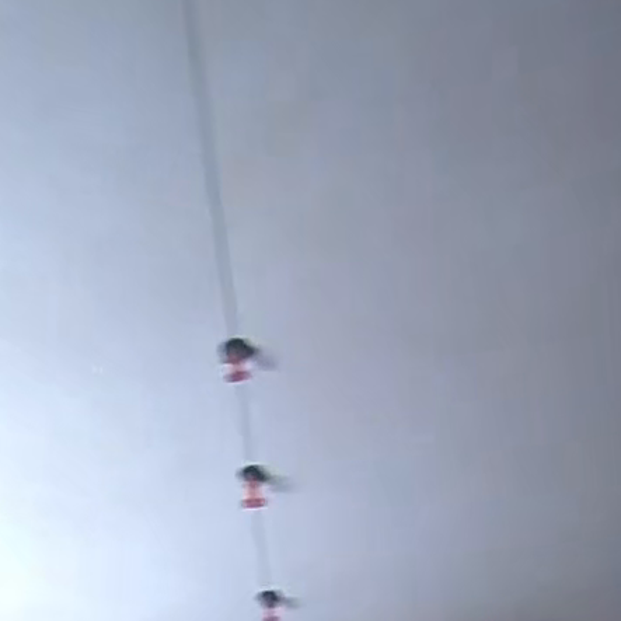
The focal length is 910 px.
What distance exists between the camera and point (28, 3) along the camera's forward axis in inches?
27.01

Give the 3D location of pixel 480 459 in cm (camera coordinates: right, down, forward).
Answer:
(23.1, 20.3, 122.7)

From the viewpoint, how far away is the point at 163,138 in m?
0.80

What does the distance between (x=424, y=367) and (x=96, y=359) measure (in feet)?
1.28

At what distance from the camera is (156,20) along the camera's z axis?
27.78 inches

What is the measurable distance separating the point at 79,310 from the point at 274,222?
215mm

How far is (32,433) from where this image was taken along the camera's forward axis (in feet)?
3.35

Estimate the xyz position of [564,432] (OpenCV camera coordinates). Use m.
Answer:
(0.343, 0.167, 1.230)

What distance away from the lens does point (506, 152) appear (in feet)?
2.91

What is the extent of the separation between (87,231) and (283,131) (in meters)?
0.21

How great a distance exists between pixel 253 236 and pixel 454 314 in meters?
0.29

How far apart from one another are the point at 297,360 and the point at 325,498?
25.8 centimetres

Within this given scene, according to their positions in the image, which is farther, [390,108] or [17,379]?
[17,379]

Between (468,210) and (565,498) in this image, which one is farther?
(565,498)

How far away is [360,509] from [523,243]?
43.6 centimetres

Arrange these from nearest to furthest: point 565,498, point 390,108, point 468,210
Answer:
point 390,108 → point 468,210 → point 565,498

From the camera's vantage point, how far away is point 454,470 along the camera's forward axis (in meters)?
1.23

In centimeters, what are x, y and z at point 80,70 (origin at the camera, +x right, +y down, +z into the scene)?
(-18.0, -18.4, 73.9)

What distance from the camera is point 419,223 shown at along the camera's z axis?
0.93 meters

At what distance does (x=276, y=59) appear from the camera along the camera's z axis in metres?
0.74

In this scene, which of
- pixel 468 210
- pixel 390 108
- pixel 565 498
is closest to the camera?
pixel 390 108

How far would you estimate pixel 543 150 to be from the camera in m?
0.90
